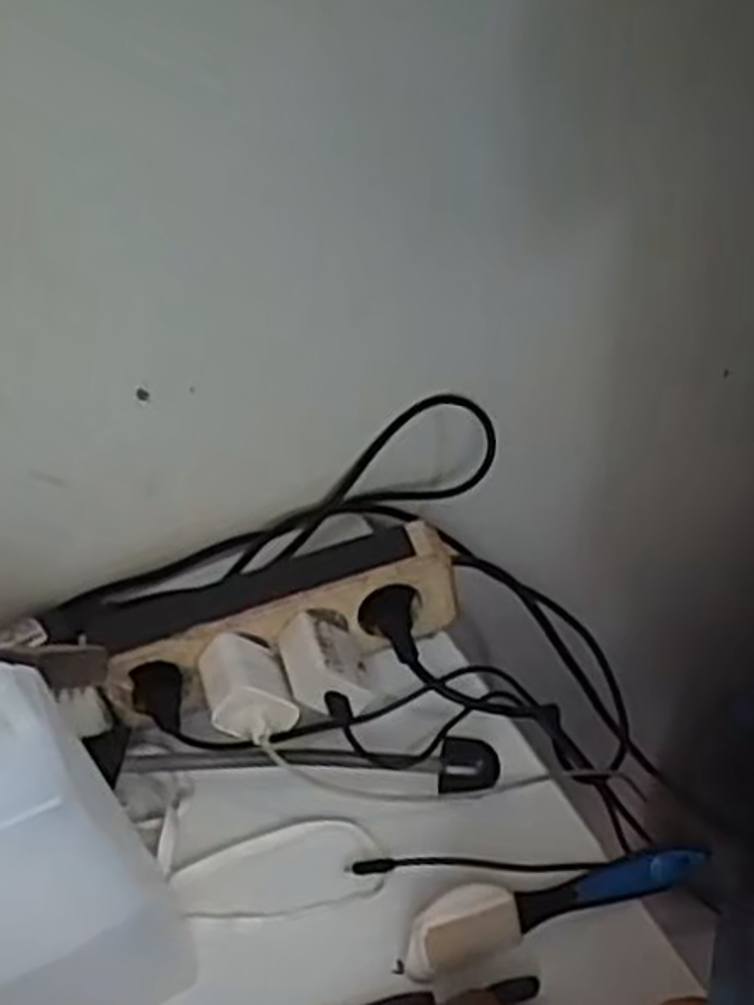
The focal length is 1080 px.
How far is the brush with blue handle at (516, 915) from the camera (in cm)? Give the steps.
Edge pixels: (401, 964), (702, 851)
Physical size: about 14.7 cm
Size in the image = sqrt((702 - 401)^2 + (964 - 851)^2) = 322 px
Depth = focal length * physical size / size in the image = 1080 * 14.7 / 322 = 49.3 cm
